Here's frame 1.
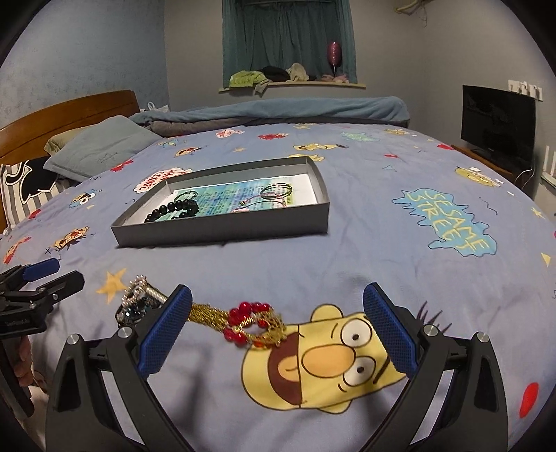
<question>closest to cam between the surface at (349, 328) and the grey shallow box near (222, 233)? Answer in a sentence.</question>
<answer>Measured from the camera, the closer of the surface at (349, 328) and the grey shallow box near (222, 233) is the surface at (349, 328).</answer>
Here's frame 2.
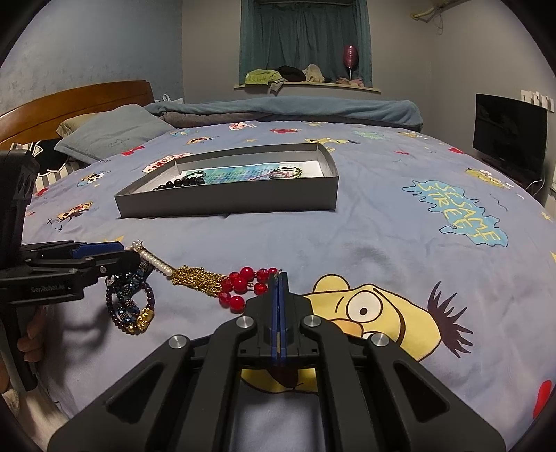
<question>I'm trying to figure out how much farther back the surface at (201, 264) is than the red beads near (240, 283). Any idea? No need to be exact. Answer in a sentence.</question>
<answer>The distance from the camera to the surface at (201, 264) exceeds that to the red beads near (240, 283) by 2 centimetres.</answer>
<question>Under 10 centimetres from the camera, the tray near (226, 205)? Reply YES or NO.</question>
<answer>NO</answer>
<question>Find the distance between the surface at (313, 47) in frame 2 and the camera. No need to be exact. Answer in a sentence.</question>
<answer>Along the camera's viewing axis, the surface at (313, 47) in frame 2 is 205 centimetres out.</answer>
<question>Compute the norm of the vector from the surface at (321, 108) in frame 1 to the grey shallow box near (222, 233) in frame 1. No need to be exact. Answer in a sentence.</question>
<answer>A string stretched from the surface at (321, 108) in frame 1 to the grey shallow box near (222, 233) in frame 1 would measure 113 centimetres.</answer>
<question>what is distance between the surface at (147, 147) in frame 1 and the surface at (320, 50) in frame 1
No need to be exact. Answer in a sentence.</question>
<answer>A straight line from the surface at (147, 147) in frame 1 to the surface at (320, 50) in frame 1 would be 255 centimetres long.</answer>
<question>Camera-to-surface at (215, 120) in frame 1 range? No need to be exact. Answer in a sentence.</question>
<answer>From the lens, the surface at (215, 120) in frame 1 is about 113 centimetres away.</answer>
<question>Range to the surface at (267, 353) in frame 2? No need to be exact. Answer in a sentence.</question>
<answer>Relative to the camera, the surface at (267, 353) in frame 2 sits at a depth of 7 centimetres.</answer>
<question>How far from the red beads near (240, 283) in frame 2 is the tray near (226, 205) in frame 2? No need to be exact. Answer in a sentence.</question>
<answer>The vector from the tray near (226, 205) in frame 2 to the red beads near (240, 283) in frame 2 has a length of 11 centimetres.</answer>
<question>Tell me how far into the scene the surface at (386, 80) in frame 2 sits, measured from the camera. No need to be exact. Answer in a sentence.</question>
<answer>The distance between the camera and the surface at (386, 80) in frame 2 comes out to 169 centimetres.</answer>
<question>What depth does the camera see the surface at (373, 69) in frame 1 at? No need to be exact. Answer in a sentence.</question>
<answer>The surface at (373, 69) in frame 1 lies at roughly 167 centimetres from the camera.</answer>
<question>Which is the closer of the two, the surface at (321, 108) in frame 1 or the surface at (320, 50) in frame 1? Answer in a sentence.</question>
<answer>Of the surface at (321, 108) in frame 1 and the surface at (320, 50) in frame 1, the lower depth value goes to the surface at (321, 108) in frame 1.</answer>
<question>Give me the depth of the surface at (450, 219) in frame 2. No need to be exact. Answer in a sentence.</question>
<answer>The surface at (450, 219) in frame 2 appears at a camera distance of 19 centimetres.</answer>
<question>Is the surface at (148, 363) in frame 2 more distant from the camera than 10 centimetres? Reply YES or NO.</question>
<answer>NO</answer>
